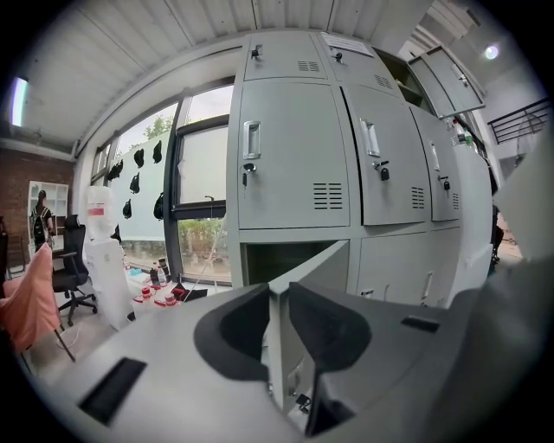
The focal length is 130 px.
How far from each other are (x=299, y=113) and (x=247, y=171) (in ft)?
0.664

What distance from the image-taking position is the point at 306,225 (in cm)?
28.4

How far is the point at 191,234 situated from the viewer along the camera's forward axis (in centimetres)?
111.1

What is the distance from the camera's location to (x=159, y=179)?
103.9 cm

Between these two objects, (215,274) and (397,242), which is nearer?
(397,242)

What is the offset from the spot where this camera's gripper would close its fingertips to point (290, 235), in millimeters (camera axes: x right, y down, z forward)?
(21, -21, 176)

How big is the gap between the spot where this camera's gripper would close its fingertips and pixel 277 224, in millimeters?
183

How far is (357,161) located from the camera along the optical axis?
27.4 centimetres

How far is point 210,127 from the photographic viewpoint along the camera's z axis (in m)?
1.002

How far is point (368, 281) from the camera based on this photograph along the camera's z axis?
0.281 metres

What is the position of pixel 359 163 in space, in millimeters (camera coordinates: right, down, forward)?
(203, -142, 277)

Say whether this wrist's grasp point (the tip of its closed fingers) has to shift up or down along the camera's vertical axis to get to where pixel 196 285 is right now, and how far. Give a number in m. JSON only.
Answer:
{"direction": "down", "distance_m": 0.527}

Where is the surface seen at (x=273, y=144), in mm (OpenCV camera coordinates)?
(-8, -178, 279)

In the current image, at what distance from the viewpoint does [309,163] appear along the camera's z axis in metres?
0.278

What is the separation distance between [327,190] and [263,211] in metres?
0.151

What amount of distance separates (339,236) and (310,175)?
0.155 meters

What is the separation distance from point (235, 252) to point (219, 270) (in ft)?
3.343

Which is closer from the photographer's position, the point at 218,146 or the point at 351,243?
the point at 351,243

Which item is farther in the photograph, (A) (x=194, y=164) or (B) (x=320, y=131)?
(A) (x=194, y=164)

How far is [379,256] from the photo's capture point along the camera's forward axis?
0.908 ft

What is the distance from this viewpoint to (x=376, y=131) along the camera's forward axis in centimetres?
25.1

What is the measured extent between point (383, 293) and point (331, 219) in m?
0.275

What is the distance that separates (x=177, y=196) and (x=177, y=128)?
723mm

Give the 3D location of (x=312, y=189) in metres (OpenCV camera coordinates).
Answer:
(0.077, -0.071, 0.280)

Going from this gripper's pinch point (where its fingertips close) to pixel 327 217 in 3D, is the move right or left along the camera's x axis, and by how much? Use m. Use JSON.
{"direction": "right", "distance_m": 0.104}
